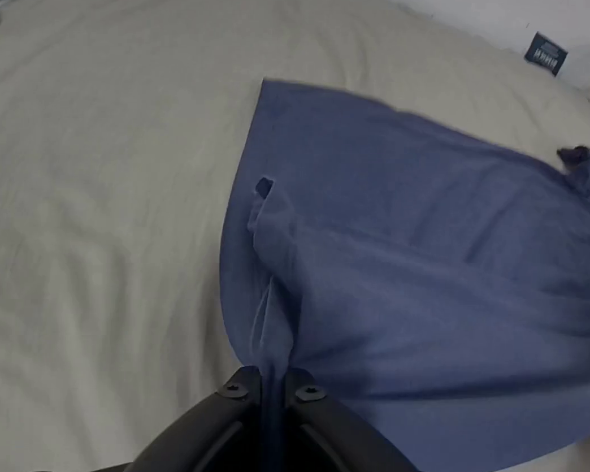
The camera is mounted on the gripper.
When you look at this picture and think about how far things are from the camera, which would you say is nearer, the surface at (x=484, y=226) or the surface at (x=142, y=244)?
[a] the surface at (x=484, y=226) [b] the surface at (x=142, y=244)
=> b
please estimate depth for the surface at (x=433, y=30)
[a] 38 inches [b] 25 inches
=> b
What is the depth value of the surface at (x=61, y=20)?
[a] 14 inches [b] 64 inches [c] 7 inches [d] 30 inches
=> a
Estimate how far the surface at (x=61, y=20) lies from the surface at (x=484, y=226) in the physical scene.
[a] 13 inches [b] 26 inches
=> b
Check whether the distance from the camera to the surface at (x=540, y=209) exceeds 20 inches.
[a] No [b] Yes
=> a
